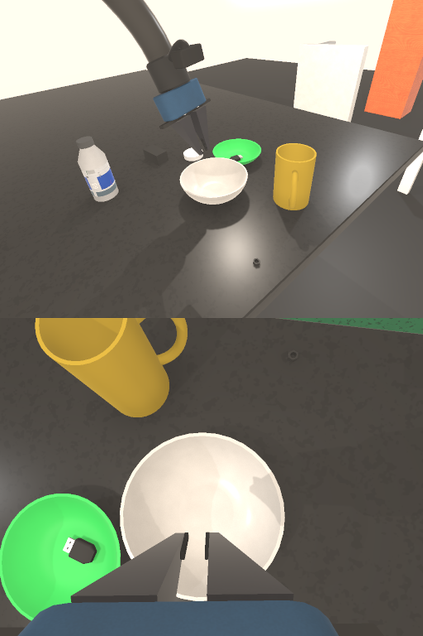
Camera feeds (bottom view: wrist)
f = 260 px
Q: am i right that the mug seen at <118, 366> is further from camera than point <336, 474>
Return a boolean.
A: False
Q: What is the direct line distance between the plug seen at <80, 550> and the bowl seen at <202, 502>, in inches?
A: Approximately 5.2 inches
Q: How far is point <111, 450> from me, looking through this camera, in inches?
A: Approximately 11.3 inches
Q: Along the viewing direction, how far away is the bowl seen at <202, 502>, in inches?
A: Approximately 10.5 inches
Q: In this picture, how far from the camera is the plug seen at <80, 550>, in inches?
A: Approximately 10.4 inches
Q: What is the depth value of point <253, 439>, in inches?
A: Approximately 10.7 inches
